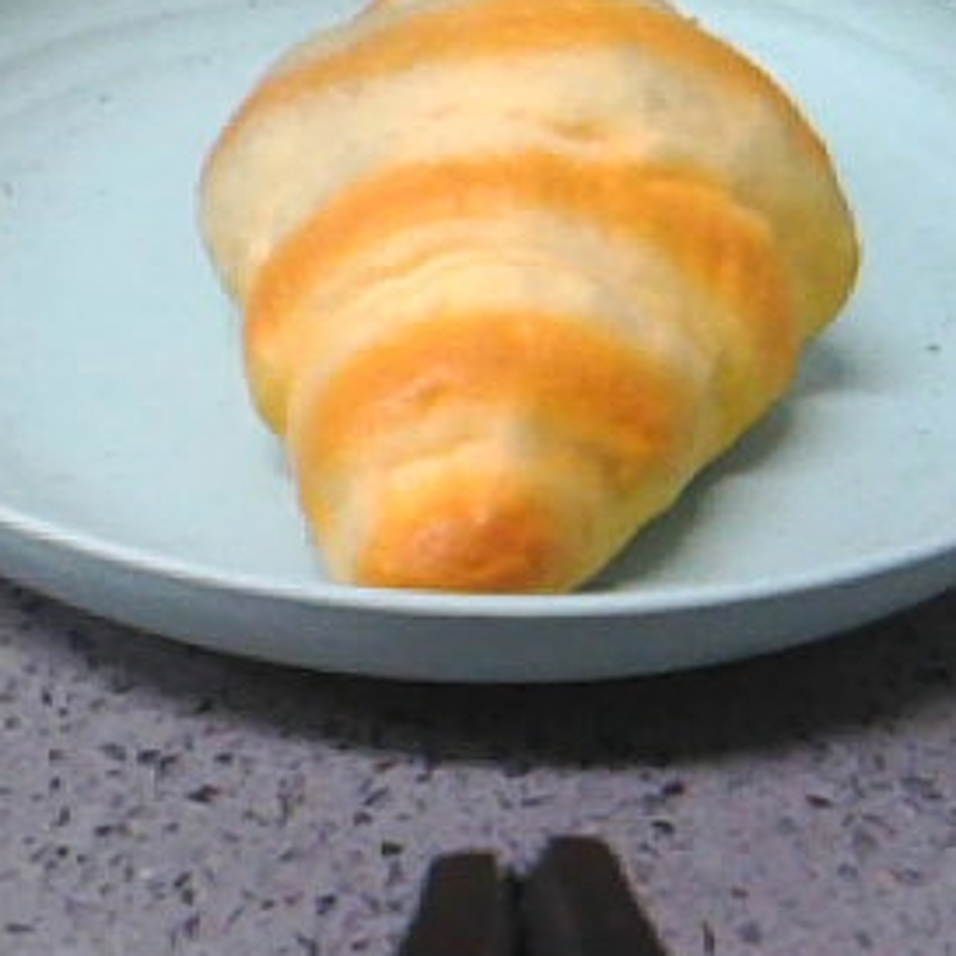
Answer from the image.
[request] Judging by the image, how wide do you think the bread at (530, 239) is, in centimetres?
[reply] That'd be about 7.2 cm.
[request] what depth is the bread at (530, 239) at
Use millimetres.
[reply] Its depth is about 189 mm.
